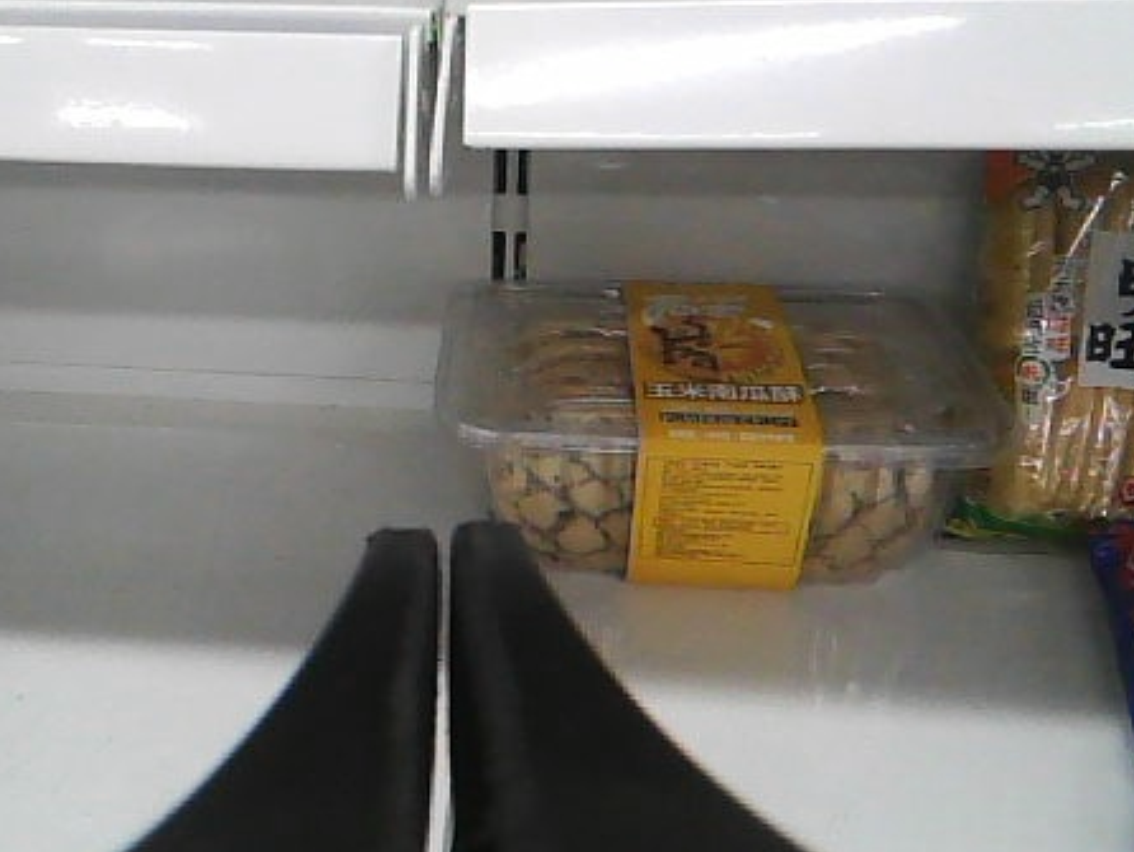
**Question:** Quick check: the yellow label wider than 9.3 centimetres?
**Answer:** no

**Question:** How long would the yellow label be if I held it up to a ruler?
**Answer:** I make the yellow label about 15.0 centimetres.

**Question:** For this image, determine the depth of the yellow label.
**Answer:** Looks like 51.6 centimetres.

